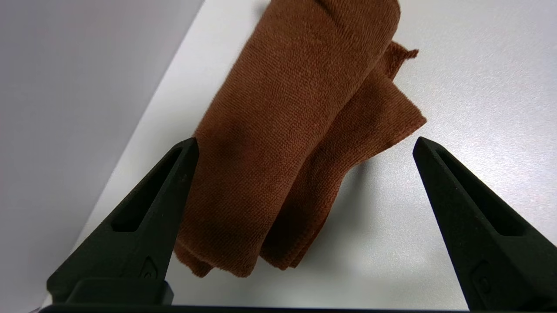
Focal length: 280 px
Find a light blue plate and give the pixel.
I can't tell, because I don't see any light blue plate.
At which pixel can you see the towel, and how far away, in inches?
<287, 130>, 5.2 inches
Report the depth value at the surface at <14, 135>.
It's about 5.7 inches away.
